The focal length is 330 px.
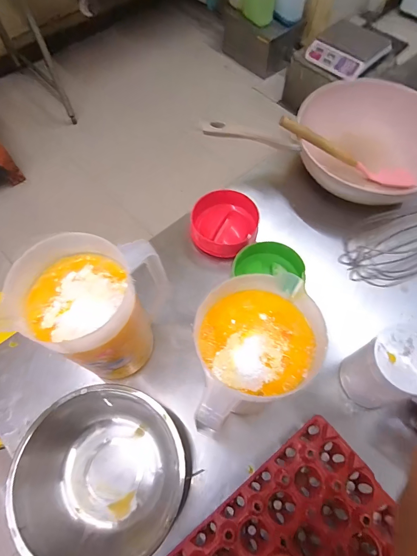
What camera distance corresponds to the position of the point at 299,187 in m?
0.710

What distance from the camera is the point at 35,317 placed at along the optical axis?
14.90 inches

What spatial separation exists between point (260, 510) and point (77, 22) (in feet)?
8.492

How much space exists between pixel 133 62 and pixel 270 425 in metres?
2.511

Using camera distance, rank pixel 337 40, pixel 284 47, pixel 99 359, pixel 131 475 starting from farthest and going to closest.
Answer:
pixel 284 47 → pixel 337 40 → pixel 131 475 → pixel 99 359

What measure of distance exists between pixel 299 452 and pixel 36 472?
34.8 cm

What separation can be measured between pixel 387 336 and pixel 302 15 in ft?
7.480

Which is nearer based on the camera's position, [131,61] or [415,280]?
[415,280]

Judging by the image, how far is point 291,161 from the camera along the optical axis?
70.6cm

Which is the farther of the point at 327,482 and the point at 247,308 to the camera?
the point at 327,482

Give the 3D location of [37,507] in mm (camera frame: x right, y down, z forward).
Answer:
(-215, 289, 407)

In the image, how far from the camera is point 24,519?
1.277ft

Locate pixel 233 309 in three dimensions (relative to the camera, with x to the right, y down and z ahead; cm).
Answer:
(2.9, 3.7, 37.9)

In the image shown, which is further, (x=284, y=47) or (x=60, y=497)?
(x=284, y=47)

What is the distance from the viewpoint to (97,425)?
494 millimetres

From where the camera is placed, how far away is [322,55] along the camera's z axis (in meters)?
1.854

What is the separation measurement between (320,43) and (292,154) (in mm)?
1553

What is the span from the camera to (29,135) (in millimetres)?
2020

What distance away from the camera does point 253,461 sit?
488 mm

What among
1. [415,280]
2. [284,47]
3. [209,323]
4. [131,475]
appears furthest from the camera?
[284,47]

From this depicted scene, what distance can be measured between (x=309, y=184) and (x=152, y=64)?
6.810ft

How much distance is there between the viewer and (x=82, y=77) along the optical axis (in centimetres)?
217.5

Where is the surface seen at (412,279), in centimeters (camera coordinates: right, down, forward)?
(37.9, 0.4, 61.1)
